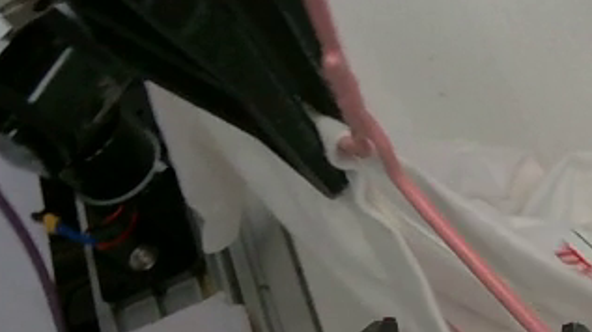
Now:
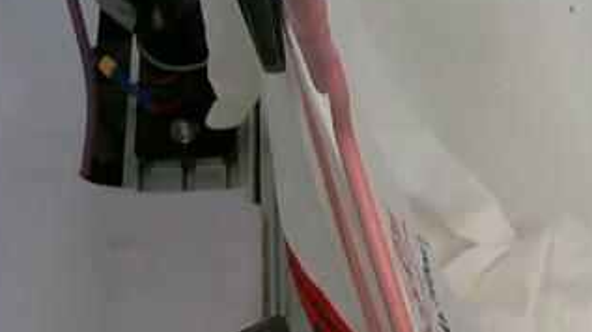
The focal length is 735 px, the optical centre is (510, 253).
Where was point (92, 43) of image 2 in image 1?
[31, 212]
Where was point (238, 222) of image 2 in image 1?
[224, 328]
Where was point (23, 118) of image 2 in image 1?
out of view
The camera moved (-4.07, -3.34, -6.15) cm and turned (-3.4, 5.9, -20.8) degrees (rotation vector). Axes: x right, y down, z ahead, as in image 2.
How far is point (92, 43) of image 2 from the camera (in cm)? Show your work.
Match in image 1: (31, 212)
Lens distortion: too large to triangulate
Estimated depth ≈ 54.9 cm
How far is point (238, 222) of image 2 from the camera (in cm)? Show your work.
Match in image 1: (224, 328)
Lens distortion: small
Without the rotation = (224, 328) rotated by (3.4, -5.9, 20.8) degrees = (134, 162)
Shift in x = 134 - 238 = -104 px
Pixels from centre = 134 - 510 = -376 px
Depth = (focal length × move right - pixels from centre × move ahead) / shift = (735 × (-4.07) - (-376) × (-6.15)) / (-104) = (-2991.45 - 2312.4) / (-104) = -5303.85 / (-104) = 51.0 cm
